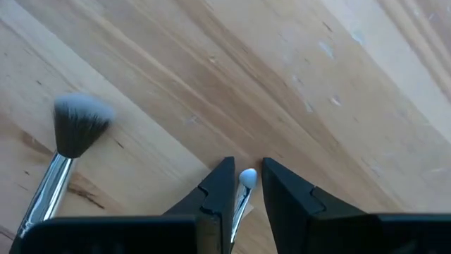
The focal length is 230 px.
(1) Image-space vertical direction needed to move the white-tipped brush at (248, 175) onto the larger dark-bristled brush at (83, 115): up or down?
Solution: Up
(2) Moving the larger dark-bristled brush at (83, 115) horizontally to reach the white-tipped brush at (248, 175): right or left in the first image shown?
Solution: Right
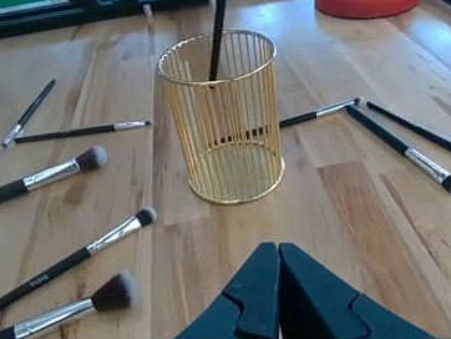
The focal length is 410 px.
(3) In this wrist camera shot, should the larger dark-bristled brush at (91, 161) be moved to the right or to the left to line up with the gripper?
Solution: Right
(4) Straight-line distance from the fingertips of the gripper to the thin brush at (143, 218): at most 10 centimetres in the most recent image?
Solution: No
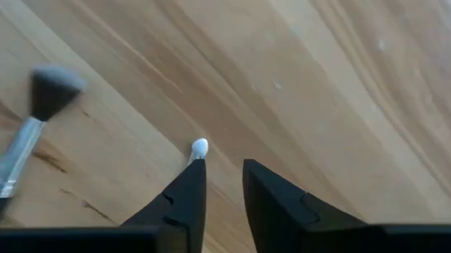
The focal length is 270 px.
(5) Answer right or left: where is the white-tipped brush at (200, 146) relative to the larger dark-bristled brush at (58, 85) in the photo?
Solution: Right
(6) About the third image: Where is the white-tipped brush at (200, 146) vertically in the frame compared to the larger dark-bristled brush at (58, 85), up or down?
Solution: Down
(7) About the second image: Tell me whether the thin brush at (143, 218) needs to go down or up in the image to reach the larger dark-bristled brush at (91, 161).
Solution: Up
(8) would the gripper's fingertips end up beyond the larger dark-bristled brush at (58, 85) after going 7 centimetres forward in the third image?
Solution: Yes
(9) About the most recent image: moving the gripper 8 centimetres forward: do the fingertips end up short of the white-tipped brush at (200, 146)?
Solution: No
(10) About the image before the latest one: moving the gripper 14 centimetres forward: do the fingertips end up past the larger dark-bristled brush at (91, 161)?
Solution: No
